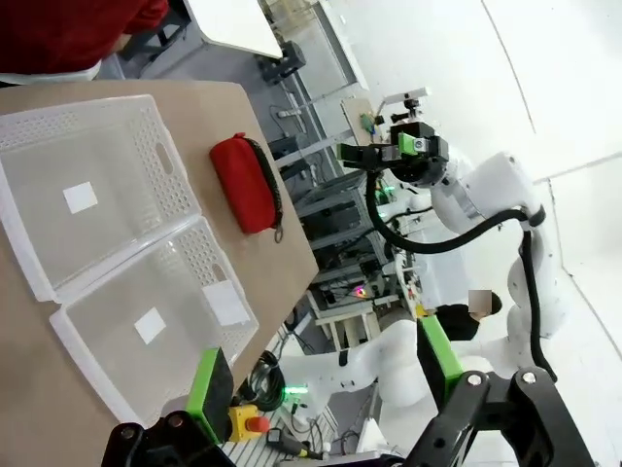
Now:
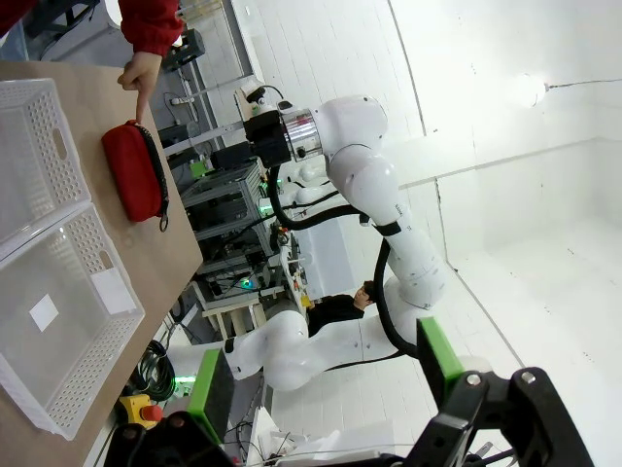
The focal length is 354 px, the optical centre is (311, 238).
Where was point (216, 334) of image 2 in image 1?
[328, 343]
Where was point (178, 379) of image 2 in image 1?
[288, 390]
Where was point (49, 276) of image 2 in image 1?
[157, 289]
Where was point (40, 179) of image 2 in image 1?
[146, 194]
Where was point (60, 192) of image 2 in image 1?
[168, 206]
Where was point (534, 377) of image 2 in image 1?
on the gripper
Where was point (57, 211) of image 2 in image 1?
[166, 225]
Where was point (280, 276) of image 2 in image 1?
[394, 285]
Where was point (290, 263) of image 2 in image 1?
[404, 271]
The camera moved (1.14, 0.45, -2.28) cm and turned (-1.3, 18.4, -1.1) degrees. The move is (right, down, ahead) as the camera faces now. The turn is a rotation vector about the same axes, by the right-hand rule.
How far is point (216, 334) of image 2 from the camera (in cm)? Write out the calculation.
Match in image 1: (328, 343)
Lens distortion: small
Without the rotation = (328, 343) rotated by (1.3, -18.4, 1.1) degrees = (210, 337)
Disparity in x = 210 - 216 = -6 px, too small to triangulate
Depth: about 292.5 cm
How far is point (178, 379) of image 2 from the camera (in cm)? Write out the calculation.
Match in image 1: (288, 390)
Lens distortion: too large to triangulate
Depth: about 84.7 cm
